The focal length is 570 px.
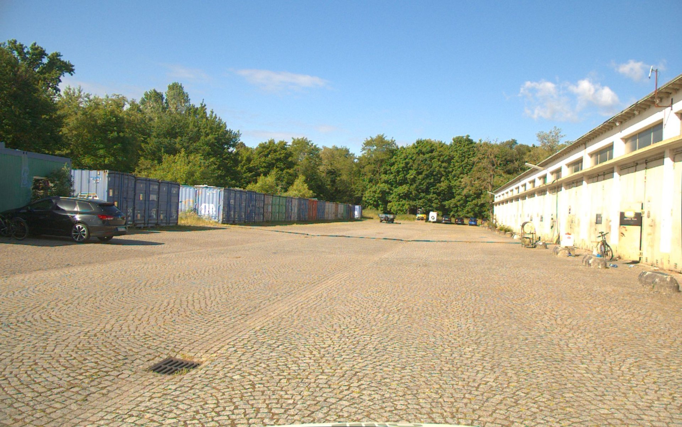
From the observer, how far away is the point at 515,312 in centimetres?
938

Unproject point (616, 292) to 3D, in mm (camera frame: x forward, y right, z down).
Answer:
(12273, 5780, 1685)

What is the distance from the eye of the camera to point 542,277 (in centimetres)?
1506

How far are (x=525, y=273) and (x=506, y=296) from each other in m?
4.84

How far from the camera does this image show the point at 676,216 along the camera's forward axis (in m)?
18.1

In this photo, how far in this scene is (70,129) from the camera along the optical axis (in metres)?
59.9

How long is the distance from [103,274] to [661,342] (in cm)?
1051

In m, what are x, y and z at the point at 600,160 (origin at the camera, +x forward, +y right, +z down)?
(28.26, 12.49, -2.34)

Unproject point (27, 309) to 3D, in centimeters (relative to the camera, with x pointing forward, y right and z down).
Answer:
(794, -441, 131)

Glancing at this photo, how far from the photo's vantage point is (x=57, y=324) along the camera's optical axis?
7.20 metres

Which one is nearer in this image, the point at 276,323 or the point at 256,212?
the point at 276,323

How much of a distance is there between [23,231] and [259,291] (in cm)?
1153

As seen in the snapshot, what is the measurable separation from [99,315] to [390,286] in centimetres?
642

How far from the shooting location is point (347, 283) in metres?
12.9

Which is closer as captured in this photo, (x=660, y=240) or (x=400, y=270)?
(x=400, y=270)

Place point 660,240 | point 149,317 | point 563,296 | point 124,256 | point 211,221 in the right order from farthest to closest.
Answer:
1. point 211,221
2. point 660,240
3. point 124,256
4. point 563,296
5. point 149,317

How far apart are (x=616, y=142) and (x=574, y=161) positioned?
32.1ft

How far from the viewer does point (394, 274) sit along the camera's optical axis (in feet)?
49.0

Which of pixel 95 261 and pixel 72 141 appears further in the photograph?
pixel 72 141

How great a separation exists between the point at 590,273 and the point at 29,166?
20563 mm

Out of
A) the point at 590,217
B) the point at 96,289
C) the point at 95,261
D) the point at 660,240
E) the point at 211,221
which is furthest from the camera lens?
the point at 211,221

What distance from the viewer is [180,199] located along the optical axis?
4237 centimetres

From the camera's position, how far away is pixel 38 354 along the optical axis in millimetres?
5802
